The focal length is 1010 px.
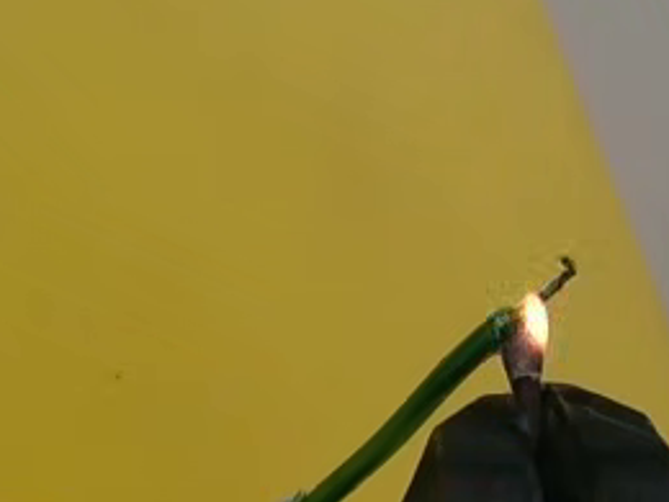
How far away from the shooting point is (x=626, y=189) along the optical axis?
17.26 inches

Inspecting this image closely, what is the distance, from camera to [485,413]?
0.09m

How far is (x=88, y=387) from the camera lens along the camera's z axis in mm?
226

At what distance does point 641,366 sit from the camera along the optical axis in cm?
36.6

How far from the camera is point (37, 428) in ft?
0.70
